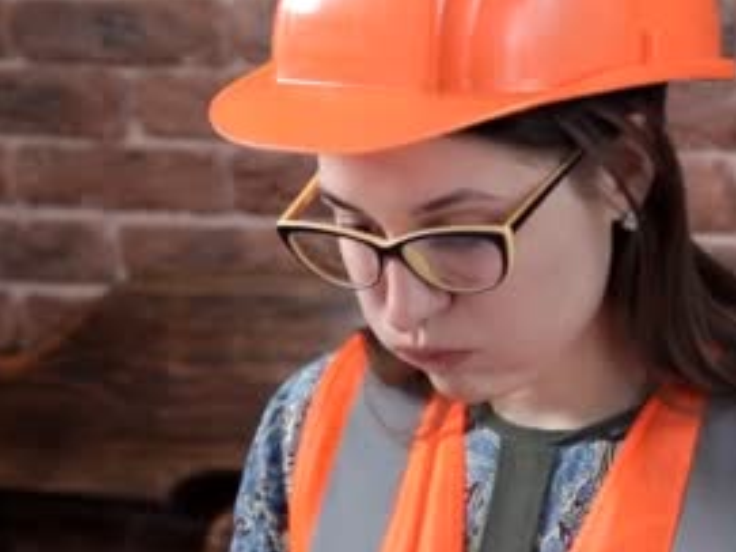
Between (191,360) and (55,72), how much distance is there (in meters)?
0.43

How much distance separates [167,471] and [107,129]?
0.43 meters

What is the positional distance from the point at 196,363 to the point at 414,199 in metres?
1.12

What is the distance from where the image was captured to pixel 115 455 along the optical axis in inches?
96.8

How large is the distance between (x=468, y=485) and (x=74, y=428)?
105 centimetres

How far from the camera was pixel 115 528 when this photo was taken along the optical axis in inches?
104

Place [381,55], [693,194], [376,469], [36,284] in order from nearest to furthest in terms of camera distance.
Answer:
[381,55], [376,469], [693,194], [36,284]

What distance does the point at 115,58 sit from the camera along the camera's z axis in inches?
99.2

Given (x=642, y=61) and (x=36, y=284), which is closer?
(x=642, y=61)

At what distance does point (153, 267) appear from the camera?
2.54 metres

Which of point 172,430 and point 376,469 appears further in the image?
point 172,430

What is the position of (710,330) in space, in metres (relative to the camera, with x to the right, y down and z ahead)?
(0.24, 0.04, 1.46)

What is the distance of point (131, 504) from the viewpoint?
8.56ft

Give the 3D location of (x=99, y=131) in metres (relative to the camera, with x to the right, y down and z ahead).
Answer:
(-0.33, -0.17, 2.55)

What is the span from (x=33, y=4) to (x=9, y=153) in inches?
7.5

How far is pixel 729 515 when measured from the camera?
1409mm

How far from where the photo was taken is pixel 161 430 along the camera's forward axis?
2423 millimetres

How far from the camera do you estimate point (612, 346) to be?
4.86 ft

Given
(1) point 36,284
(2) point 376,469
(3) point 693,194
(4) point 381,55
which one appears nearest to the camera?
(4) point 381,55

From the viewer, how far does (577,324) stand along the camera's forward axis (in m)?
1.36

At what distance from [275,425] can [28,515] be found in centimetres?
113

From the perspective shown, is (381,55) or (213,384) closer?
(381,55)

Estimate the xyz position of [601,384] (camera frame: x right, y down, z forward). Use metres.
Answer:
(0.17, 0.08, 1.49)
